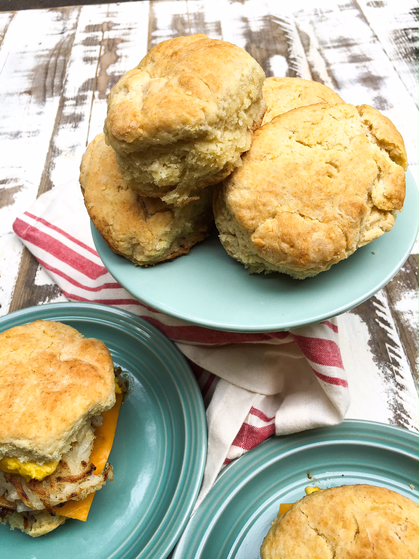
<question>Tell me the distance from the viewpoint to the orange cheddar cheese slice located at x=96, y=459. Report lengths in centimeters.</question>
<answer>About 39.6 cm.</answer>
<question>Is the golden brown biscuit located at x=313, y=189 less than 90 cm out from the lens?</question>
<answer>Yes.</answer>
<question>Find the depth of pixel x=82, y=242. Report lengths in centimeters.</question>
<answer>I'd estimate 51.4 cm.</answer>
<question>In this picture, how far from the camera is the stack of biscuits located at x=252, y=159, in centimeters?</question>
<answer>Approximately 35.7 cm.</answer>
